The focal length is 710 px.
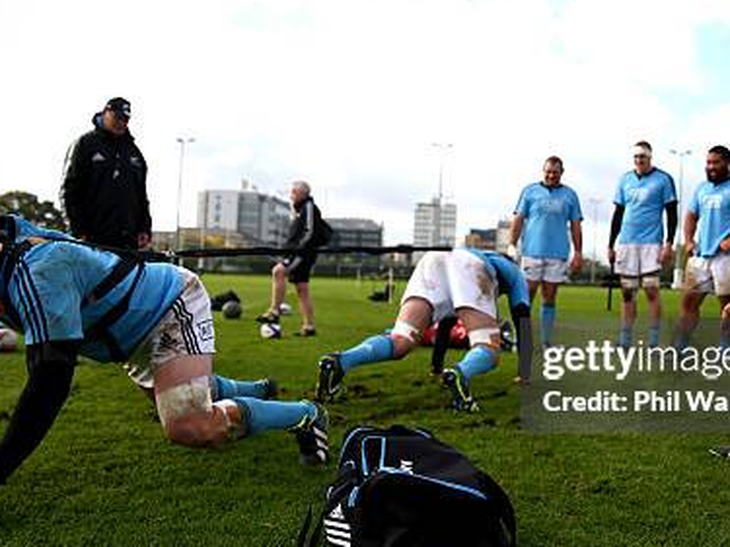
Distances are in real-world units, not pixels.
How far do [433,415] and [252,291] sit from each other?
19263 mm

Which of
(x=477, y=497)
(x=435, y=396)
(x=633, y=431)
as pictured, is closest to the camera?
(x=477, y=497)

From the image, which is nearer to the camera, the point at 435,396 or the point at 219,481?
the point at 219,481

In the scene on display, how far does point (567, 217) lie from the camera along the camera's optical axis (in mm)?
8657

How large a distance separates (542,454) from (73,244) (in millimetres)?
2959

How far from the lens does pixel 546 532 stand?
3.22 meters

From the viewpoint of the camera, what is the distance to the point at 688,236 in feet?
29.5

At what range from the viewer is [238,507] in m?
3.53

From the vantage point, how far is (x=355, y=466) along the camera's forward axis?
3.14 metres

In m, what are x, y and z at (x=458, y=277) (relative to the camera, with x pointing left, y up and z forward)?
(-0.77, -0.03, 5.82)

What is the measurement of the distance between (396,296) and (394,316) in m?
8.17

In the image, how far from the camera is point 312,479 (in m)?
3.97

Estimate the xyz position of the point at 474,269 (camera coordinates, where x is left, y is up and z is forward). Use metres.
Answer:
(-0.90, 0.03, 5.82)

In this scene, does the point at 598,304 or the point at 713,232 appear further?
the point at 598,304

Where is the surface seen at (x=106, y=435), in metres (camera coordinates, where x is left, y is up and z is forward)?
(1.69, -1.05, 4.86)

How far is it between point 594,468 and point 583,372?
282 centimetres

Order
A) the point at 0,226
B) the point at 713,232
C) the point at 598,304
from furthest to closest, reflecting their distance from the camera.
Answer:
the point at 598,304 → the point at 713,232 → the point at 0,226

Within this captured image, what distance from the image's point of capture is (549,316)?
8.85 meters

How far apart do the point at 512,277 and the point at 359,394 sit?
1.68 meters

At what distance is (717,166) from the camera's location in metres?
7.81

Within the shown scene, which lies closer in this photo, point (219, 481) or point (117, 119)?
point (219, 481)

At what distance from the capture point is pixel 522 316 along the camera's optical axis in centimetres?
598

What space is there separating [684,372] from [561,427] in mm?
2679
